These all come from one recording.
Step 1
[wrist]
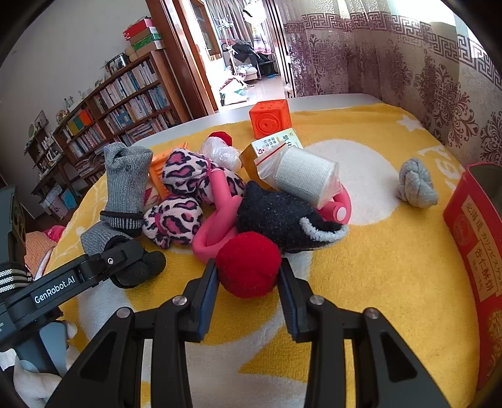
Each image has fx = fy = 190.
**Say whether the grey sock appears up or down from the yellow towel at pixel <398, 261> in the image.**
up

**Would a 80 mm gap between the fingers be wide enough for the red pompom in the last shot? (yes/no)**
yes

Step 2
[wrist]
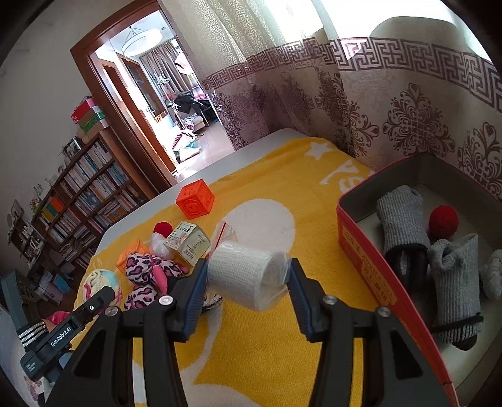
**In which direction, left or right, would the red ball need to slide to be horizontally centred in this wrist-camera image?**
right

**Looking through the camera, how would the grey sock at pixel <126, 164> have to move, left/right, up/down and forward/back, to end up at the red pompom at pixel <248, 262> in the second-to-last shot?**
114 mm to the right, then 73 mm down, then 49 mm back

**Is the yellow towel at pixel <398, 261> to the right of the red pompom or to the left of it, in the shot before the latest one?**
right

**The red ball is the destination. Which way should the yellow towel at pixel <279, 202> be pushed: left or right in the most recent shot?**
left

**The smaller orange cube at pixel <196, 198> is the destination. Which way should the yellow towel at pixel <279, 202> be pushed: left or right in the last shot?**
left

